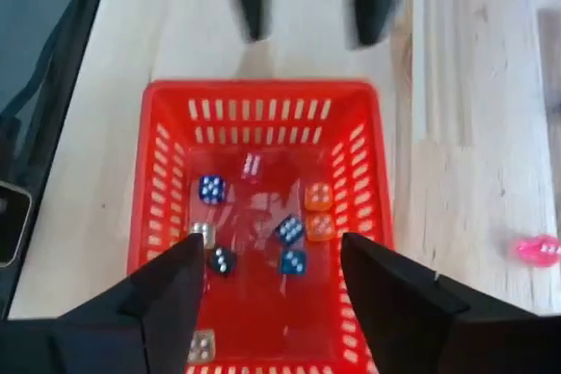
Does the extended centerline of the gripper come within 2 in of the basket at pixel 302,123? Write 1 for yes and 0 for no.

1

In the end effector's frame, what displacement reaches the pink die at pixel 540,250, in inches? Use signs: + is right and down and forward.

(+6.1, +1.7, +2.7)

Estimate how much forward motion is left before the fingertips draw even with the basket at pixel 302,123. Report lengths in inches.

3.8

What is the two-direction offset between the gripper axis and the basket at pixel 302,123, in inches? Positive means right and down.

(+0.8, -0.9)

